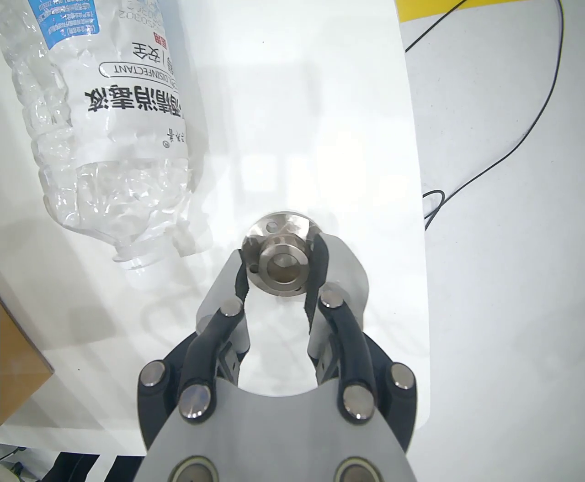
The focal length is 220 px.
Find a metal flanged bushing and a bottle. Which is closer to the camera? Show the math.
Metal flanged bushing: at (277, 245), depth ≈ 11.7 cm
Bottle: at (92, 65), depth ≈ 6.8 cm
Comparison: 6.8 < 11.7
Closer: bottle
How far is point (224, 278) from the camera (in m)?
0.10
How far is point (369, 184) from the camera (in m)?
0.13
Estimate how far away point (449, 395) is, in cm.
98.7
